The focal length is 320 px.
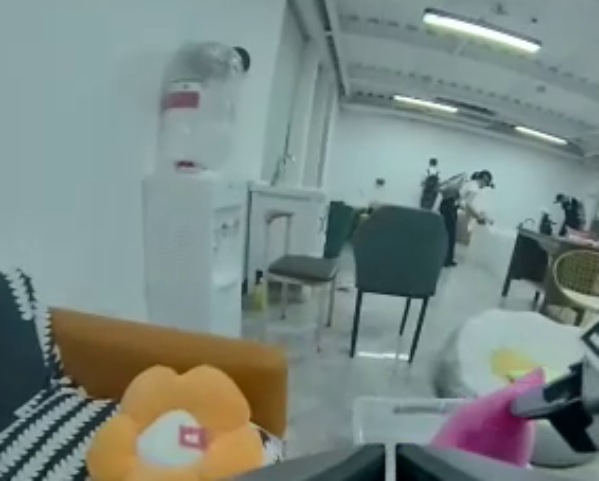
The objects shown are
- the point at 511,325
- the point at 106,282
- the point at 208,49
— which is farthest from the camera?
the point at 511,325

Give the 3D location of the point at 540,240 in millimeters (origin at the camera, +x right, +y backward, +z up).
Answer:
(2058, -2257, 56)

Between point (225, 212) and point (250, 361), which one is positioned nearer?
point (250, 361)

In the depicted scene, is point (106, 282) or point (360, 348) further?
point (360, 348)

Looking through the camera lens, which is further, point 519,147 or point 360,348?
point 519,147

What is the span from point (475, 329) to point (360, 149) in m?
4.052

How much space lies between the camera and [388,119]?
4814mm

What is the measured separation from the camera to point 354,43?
13.434 feet

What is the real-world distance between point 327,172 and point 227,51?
4.046 m

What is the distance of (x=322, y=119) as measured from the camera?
4.754m

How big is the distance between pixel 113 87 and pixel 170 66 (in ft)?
1.006

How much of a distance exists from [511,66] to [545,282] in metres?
2.817

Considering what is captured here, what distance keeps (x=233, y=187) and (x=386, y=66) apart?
4561mm

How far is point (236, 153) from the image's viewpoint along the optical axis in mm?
1954

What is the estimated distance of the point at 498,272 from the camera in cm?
347.0

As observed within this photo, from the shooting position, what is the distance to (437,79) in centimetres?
462.8

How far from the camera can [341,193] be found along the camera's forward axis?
5.116 m

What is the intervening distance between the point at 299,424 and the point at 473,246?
389.7 cm

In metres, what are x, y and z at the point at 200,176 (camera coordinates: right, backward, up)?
(-0.348, -1.142, 0.222)

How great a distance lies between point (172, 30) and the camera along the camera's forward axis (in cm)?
113.1

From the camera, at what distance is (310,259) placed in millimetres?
1831

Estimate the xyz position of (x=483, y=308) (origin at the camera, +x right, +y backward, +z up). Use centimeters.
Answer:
(160.8, -244.9, -58.2)

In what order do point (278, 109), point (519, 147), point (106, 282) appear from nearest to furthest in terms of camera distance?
point (106, 282)
point (278, 109)
point (519, 147)
